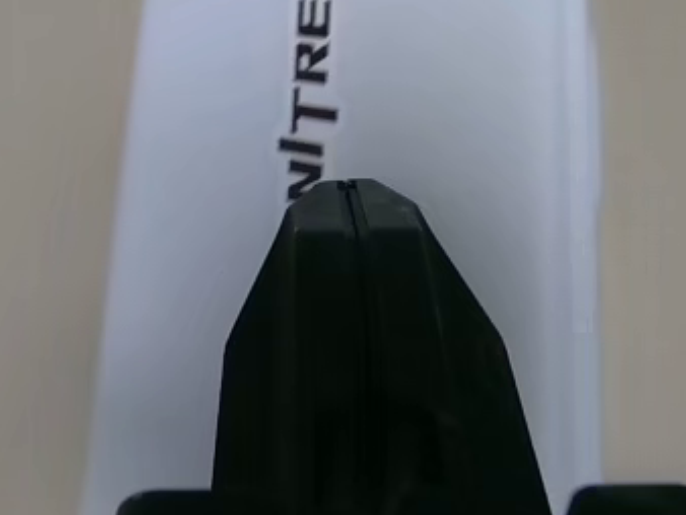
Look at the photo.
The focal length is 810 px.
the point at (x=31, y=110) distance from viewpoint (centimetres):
17.5
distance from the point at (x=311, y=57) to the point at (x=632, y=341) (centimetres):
7.6
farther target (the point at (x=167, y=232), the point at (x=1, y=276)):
point at (x=1, y=276)
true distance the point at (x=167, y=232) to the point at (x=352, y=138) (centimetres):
3.7
